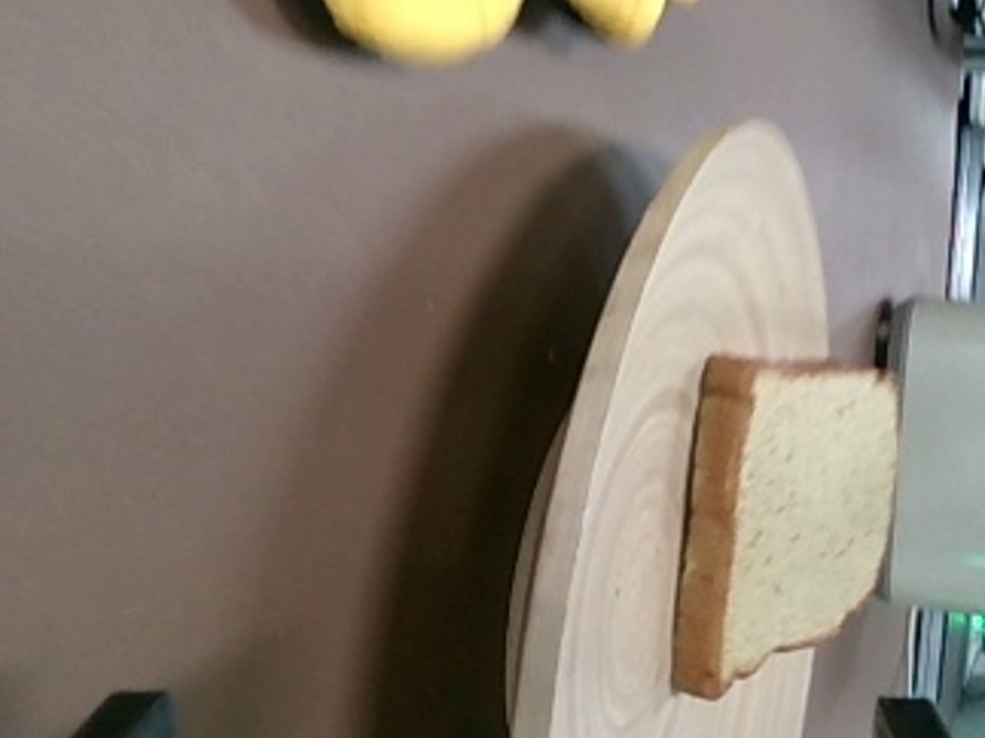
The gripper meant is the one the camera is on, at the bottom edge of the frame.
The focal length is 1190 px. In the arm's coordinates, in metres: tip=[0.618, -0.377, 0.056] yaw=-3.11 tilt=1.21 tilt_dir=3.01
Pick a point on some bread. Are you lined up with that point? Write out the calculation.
Bread: pixel (794, 455)
Spot straight below the gripper: (185, 641)
Gap right in the picture ≈ 0.177 m
Gap up in the picture ≈ -0.031 m (measured parallel to the ground, though from here the point appears above the landing spot)
Picture right, in the arm's axes = (cos(yaw), sin(yaw)) = (cos(-3.11), sin(-3.11)) = (-1.000, -0.032)
Picture up, in the arm's axes = (-sin(yaw), cos(yaw)) = (0.032, -1.000)
Move = gap right × picture right + gap up × picture up = 0.177 × (-1.000, -0.032) + (-0.031) × (0.032, -1.000) = (-0.178, 0.025) m
Target = tip + move = (0.618, -0.377) + (-0.178, 0.025) = (0.440, -0.352) m
Length of the move = √((-0.178)² + 0.025²) = 0.180 m
Lined up (within 0.02 m)? 0.180 ≥ 0.02, so no
